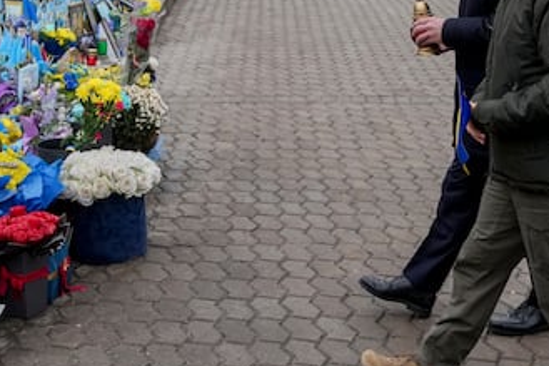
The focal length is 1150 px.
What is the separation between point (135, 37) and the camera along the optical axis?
8.37 metres

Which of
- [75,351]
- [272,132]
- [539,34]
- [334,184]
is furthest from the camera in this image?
[272,132]

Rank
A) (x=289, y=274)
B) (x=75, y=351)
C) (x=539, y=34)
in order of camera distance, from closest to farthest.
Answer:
(x=539, y=34) < (x=75, y=351) < (x=289, y=274)

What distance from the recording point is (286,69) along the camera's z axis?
1042cm

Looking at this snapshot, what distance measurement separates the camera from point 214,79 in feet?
32.7

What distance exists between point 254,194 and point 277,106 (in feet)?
7.86

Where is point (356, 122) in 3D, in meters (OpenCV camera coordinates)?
(0.60, -0.44, 8.35)

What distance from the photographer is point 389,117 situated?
8.47 meters

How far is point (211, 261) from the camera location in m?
5.58

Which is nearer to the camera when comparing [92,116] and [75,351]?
[75,351]

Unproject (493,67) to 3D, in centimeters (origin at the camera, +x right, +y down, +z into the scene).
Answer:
(71, -37, 370)

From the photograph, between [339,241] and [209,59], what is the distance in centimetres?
537

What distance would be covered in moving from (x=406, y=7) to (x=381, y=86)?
4752 millimetres

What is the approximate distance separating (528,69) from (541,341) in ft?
5.06

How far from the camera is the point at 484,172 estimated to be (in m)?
4.36

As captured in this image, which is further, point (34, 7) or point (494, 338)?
point (34, 7)

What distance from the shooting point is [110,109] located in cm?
607

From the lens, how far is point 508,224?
12.4 ft

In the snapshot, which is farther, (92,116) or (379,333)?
(92,116)

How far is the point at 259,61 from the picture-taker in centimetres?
1087

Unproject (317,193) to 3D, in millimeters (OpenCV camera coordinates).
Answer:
(252, 58, 6666)

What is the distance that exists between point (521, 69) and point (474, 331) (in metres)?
0.92

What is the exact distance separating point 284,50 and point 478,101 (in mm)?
7742
